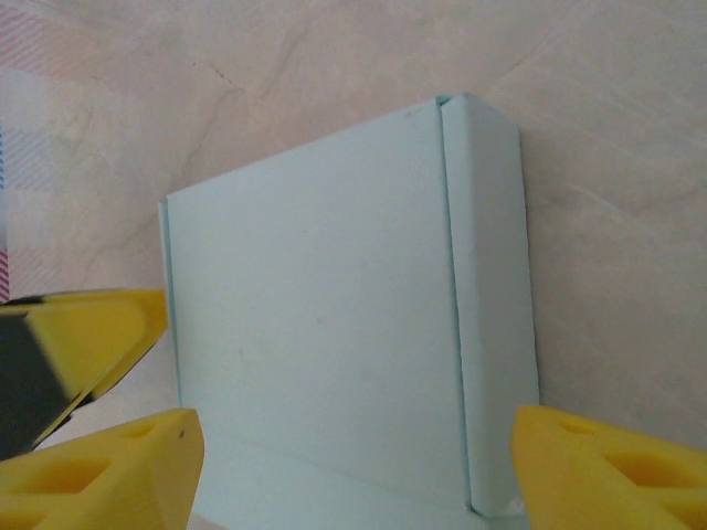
Q: Where along the depth axis is point <433, 187>, counting from the camera, in centimeters? A rough figure will do. Don't use digits.
A: eleven centimetres
Q: the depth at point <23, 163>, in centimeters? A rough figure will do. Don't use digits.
A: fifty-one centimetres
Q: Which is nearer to the camera, would you say: point <420, 351> or point <34, 351>?
A: point <420, 351>
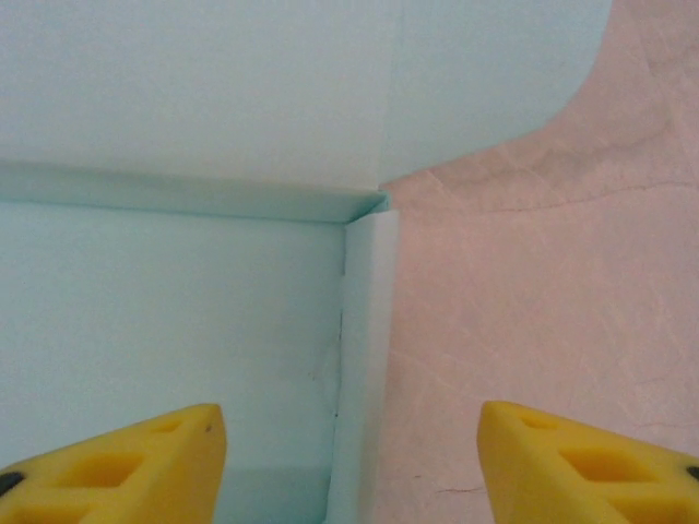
Q: Where along the depth axis is point <64, 295>, counting from the camera, in centimeters? A rough figure will do. Don't use digits.
A: thirteen centimetres
Q: the depth at point <279, 374>, in centimeters? A rough figure will do. Don't use digits.
A: fourteen centimetres
Q: Which is nearer to the camera, would you say: point <653, 261> or point <201, 214>?
A: point <201, 214>
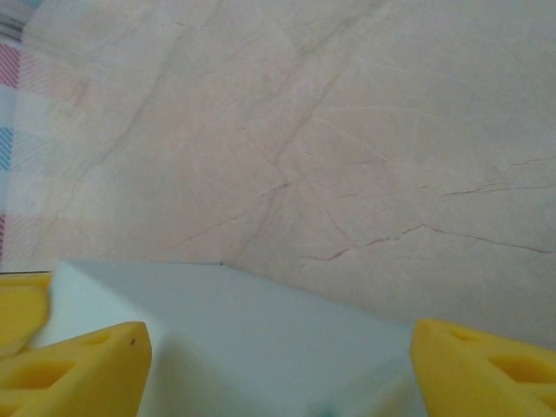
Q: Where along the depth axis is point <467, 33>, counting from the camera, in centimeters? A rough figure will do. Don't use digits.
A: fifteen centimetres
Q: the depth at point <529, 310>, in centimeters? A rough figure will do. Don't use digits.
A: thirteen centimetres
Q: Which is nearer to the camera, would you say: point <486, 118> or point <365, 195>?
A: point <486, 118>
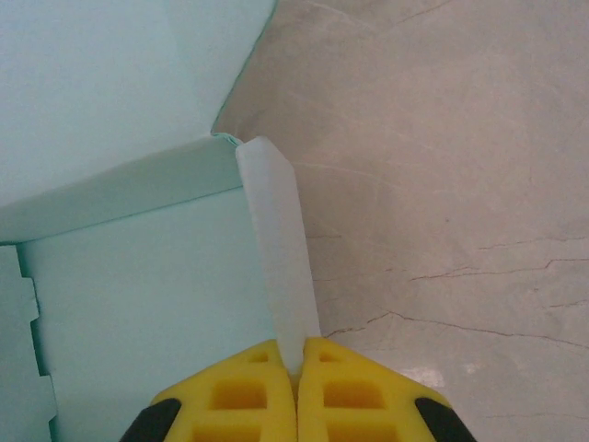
Q: Where along the depth axis is point <76, 403>, counting from the camera, in centimeters? A rough figure will do. Don't use digits.
A: sixteen centimetres
Q: the depth at point <521, 359>, in centimeters? A rough figure will do. Don't use digits.
A: fourteen centimetres
Q: Which is nearer to the camera, would you say: point <154, 23> or point <75, 375>?
A: point <154, 23>
